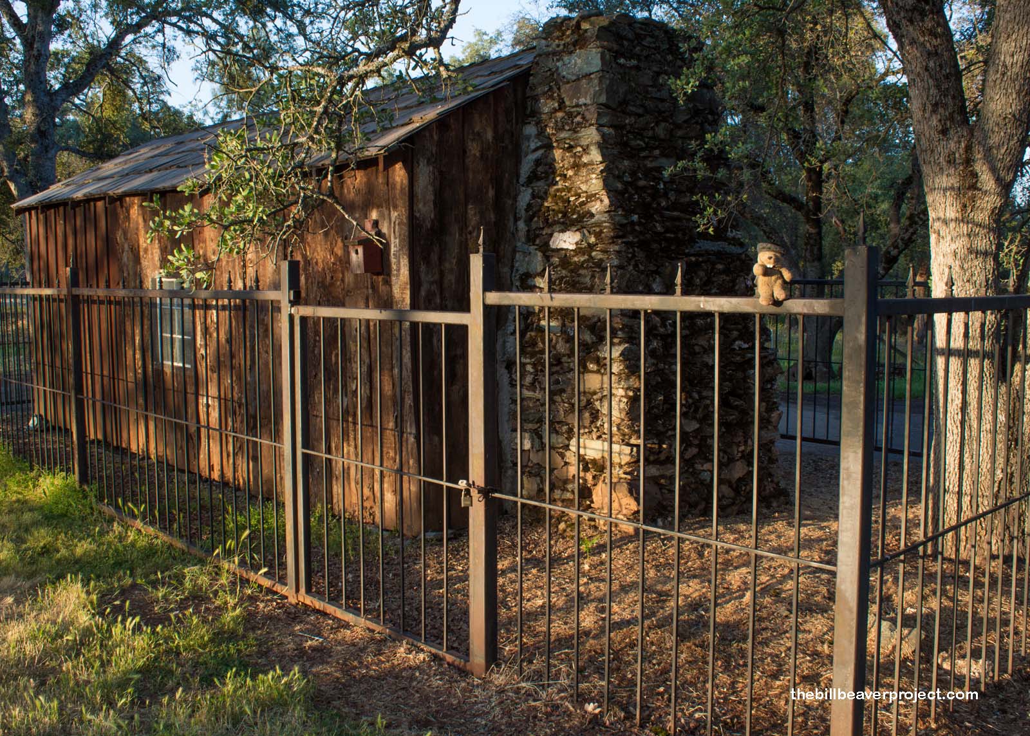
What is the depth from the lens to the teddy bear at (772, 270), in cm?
306.1
